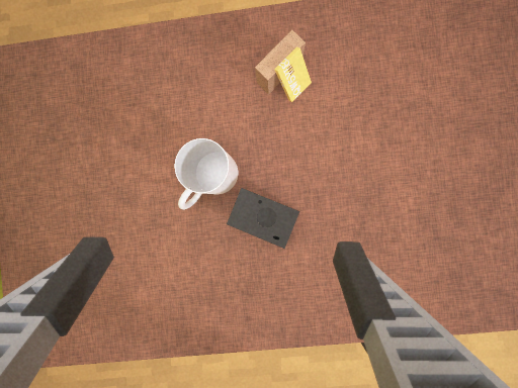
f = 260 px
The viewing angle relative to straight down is 3°.
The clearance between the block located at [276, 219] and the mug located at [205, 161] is 2.0 centimeters.
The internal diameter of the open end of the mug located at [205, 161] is 7.7 centimeters.
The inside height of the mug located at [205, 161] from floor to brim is 9.9 centimeters.
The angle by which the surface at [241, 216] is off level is 0°.
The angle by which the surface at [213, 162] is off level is 0°.
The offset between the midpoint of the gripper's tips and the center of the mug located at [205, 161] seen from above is 10.8 centimeters.
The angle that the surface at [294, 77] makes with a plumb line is 32°.
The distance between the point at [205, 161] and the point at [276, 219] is 17.2 centimeters.
